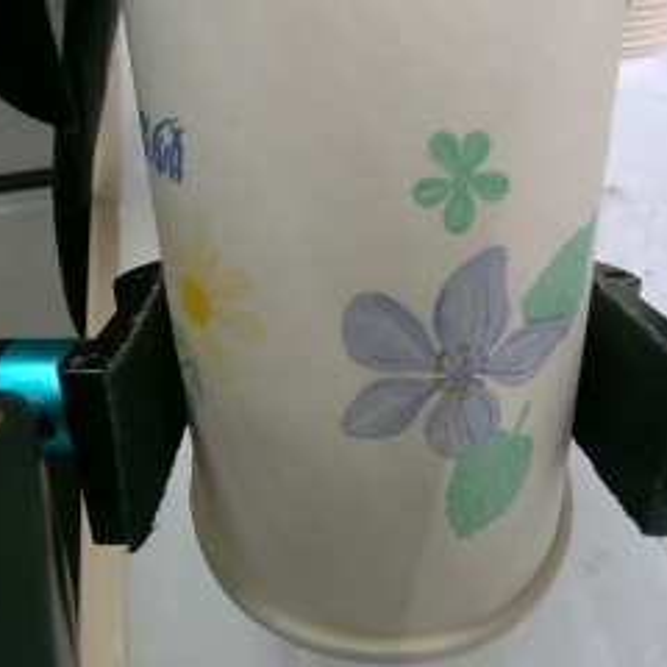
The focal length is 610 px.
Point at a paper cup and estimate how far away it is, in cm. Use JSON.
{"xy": [376, 132], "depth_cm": 6.0}
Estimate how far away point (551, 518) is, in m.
0.096
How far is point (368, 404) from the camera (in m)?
0.074
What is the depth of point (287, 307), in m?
0.070
